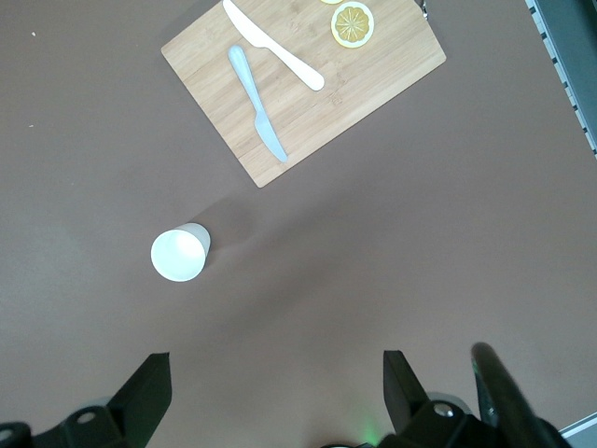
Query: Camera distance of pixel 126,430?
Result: around 11.2 cm
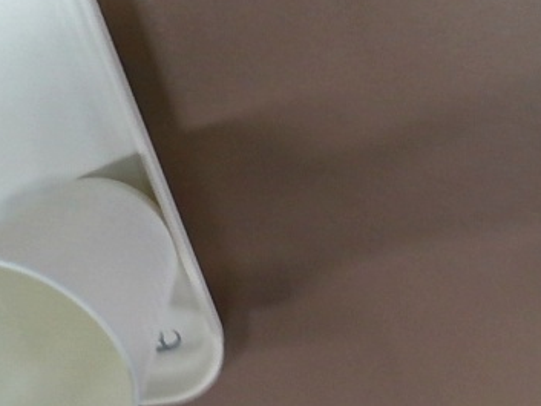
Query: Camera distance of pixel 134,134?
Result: around 20.7 cm
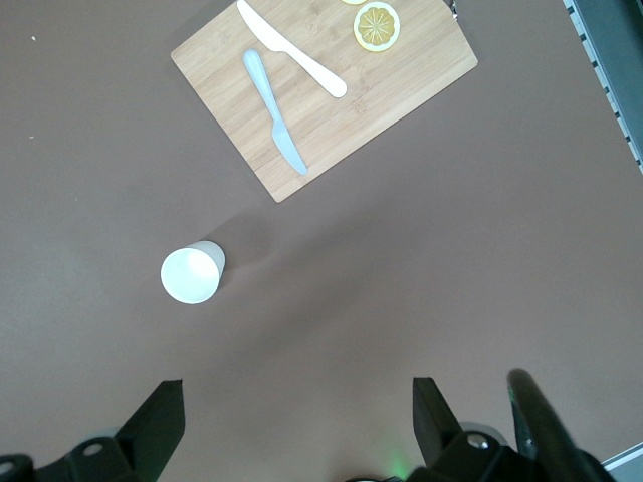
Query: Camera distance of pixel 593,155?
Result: around 55.2 cm
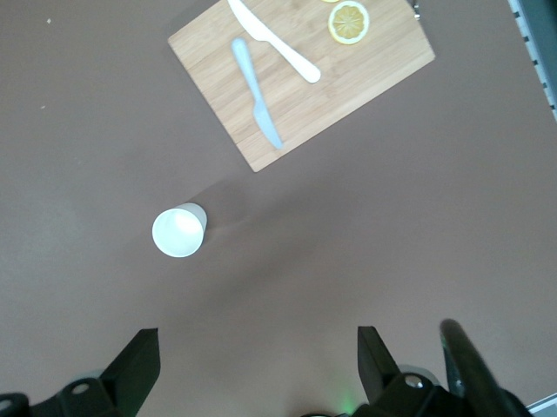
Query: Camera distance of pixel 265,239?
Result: around 59.1 cm
